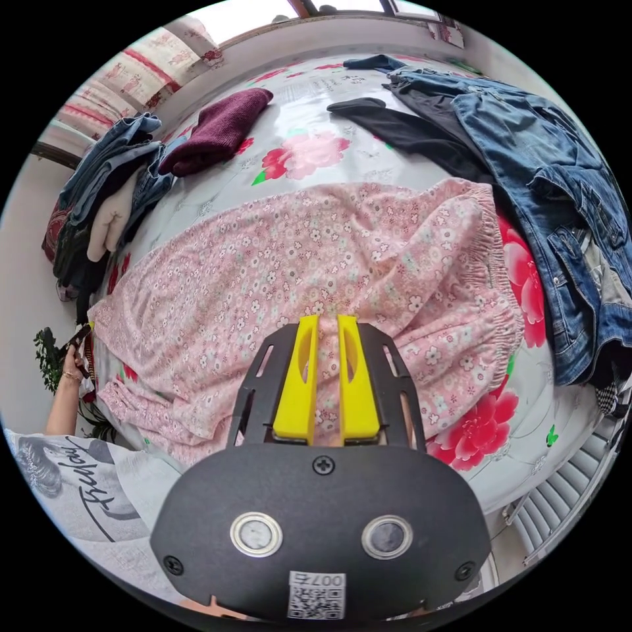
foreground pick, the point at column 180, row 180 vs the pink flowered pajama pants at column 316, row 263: the pink flowered pajama pants at column 316, row 263
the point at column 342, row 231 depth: 0.18 meters
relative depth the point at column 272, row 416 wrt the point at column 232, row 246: -0.15 meters
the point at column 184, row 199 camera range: 0.29 meters
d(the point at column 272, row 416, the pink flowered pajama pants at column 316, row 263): 0.15 meters
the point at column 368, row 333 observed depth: 0.10 meters
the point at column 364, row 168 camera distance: 0.19 meters
